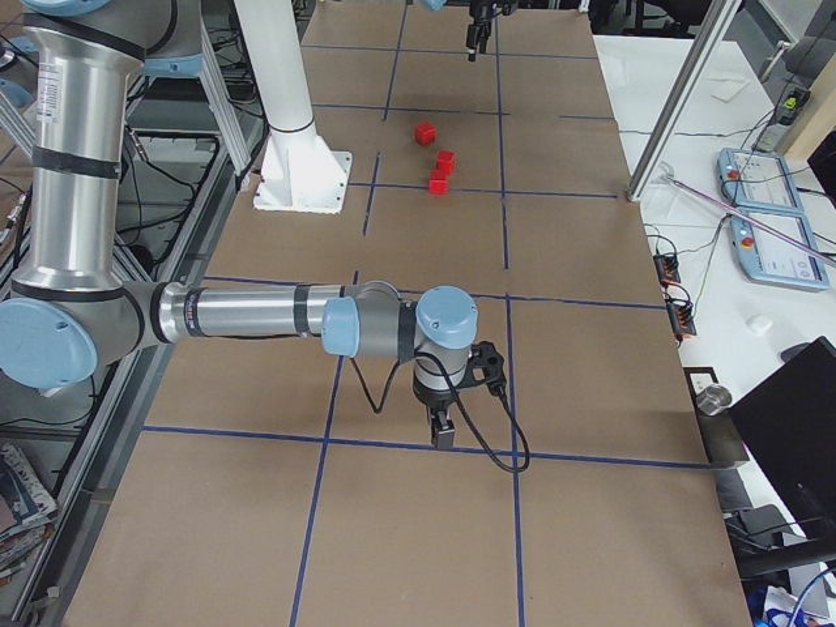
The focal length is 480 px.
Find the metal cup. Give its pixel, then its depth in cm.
(711, 401), 108.4 cm
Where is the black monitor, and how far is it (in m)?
(785, 423), 0.861 m
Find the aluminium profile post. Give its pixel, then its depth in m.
(716, 20), 1.020 m
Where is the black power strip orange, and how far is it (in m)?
(666, 265), 1.385 m
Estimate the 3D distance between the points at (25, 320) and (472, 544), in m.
0.79
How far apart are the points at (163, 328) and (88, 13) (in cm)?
40.0
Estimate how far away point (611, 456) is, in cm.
100.5
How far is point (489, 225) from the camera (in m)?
1.39
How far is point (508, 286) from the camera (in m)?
1.26
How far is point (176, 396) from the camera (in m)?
1.08
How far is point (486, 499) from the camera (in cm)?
95.7
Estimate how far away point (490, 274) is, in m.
1.28
